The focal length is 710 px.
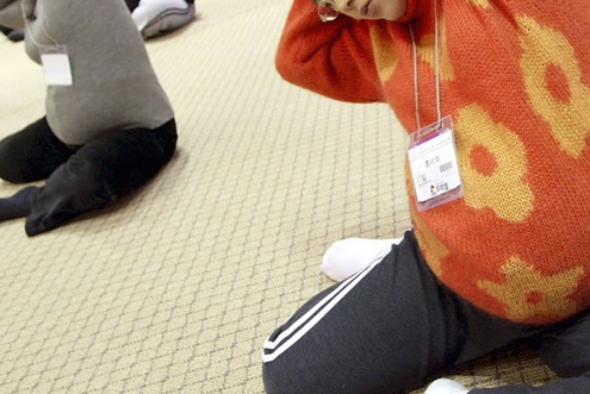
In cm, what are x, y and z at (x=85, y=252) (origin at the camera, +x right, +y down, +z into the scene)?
(-49, 13, 180)

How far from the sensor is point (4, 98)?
10.7 feet

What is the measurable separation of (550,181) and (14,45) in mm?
4085

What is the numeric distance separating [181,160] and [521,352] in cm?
129

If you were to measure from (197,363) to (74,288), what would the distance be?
1.57 feet

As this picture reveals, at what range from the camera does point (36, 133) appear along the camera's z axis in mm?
2210

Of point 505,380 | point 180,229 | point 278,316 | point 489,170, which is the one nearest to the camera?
point 489,170

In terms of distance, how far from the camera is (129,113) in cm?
196

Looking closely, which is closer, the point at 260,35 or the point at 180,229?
the point at 180,229

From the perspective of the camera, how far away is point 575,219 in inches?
30.4

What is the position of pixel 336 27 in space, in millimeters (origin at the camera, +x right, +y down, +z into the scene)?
(62, -249, 1033)

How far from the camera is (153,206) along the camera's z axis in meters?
1.92

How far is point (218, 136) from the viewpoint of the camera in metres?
2.22

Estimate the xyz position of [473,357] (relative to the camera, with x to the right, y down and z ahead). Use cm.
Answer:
(26, 24, 104)

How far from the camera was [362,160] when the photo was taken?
181cm

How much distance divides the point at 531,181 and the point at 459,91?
134 mm

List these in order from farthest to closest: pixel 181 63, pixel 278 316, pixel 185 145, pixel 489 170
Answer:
pixel 181 63, pixel 185 145, pixel 278 316, pixel 489 170

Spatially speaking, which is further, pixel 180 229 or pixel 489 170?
pixel 180 229

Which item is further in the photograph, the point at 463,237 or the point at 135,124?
the point at 135,124

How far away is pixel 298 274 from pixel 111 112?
0.79m

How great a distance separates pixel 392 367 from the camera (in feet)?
3.33

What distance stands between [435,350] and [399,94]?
1.23 ft

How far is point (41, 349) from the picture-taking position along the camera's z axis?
1.49 m
